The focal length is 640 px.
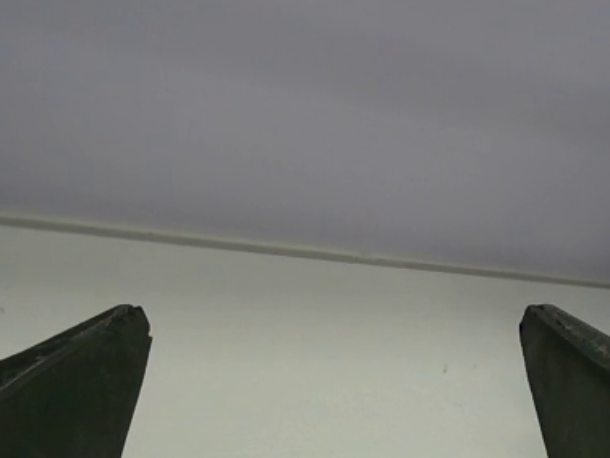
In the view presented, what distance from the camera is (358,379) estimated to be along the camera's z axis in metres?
0.665

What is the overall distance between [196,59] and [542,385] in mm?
647

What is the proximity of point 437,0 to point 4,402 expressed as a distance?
71.5 cm

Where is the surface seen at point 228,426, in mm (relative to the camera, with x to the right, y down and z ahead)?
(-68, 178, 572)

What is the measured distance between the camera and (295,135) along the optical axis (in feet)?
2.587

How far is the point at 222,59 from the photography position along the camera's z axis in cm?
72.2

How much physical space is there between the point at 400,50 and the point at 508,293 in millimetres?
385

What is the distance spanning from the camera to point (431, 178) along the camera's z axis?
857 mm

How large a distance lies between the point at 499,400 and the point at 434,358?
86 millimetres

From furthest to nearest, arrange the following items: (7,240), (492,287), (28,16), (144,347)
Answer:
(492,287) > (7,240) > (28,16) > (144,347)

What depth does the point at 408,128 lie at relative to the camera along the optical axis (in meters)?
0.809

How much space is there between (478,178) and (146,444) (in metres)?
0.560

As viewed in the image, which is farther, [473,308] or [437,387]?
[473,308]

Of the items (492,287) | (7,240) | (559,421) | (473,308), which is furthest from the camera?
(492,287)

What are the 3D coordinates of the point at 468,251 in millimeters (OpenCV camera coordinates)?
(248, 34, 942)

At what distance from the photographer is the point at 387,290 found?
2.701 feet

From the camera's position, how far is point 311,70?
0.745 metres

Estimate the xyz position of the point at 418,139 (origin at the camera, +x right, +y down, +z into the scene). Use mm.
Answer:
(148, -116, 820)

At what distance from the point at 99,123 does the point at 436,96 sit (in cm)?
40.3

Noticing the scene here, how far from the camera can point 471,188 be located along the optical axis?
876mm

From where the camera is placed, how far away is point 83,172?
773mm

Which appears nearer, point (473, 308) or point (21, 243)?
point (21, 243)

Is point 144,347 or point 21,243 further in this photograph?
point 21,243
